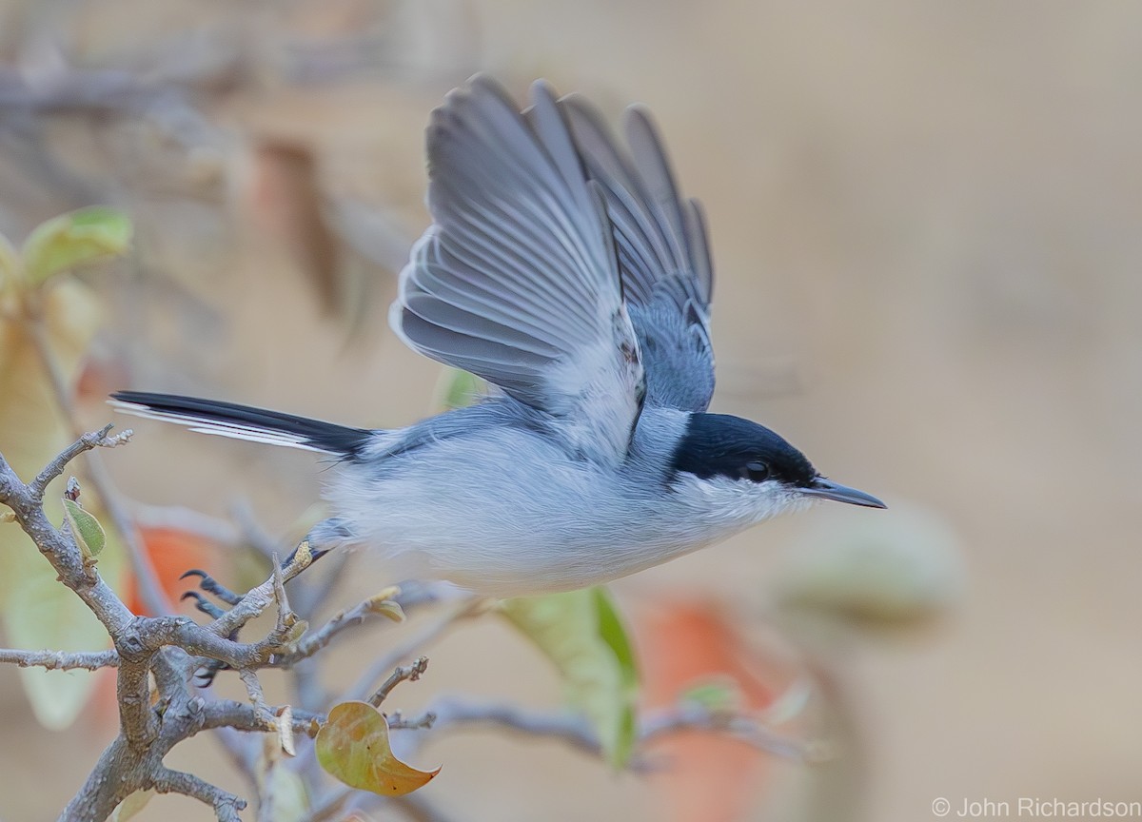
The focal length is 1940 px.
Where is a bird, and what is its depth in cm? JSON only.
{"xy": [556, 366], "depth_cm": 27.5}
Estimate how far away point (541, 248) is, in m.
0.27
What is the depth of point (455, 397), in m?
0.30
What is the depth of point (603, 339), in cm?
26.9
